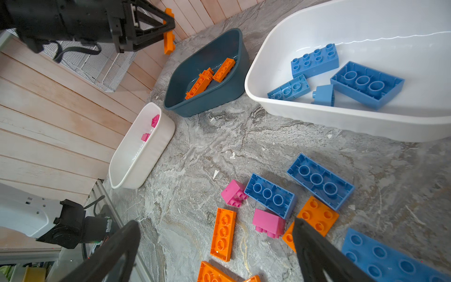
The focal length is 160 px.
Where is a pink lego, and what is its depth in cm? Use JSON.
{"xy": [270, 223], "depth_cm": 19.3}
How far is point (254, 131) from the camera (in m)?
0.299
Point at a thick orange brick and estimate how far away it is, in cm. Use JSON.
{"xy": [224, 225], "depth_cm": 25.2}
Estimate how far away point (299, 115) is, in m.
0.224
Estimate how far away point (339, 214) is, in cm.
18.2
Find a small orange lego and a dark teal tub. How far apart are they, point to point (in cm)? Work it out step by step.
Small orange lego: pixel (223, 72), depth ≈ 41.8 cm
Dark teal tub: pixel (226, 47), depth ≈ 41.1 cm
Difference in the image plane ≈ 5.8 cm
Depth difference = 41.8 − 41.1 = 0.7 cm
Straight-line distance = √(difference in the image plane² + depth difference²) = √(5.8² + 0.7²) = 5.8 cm
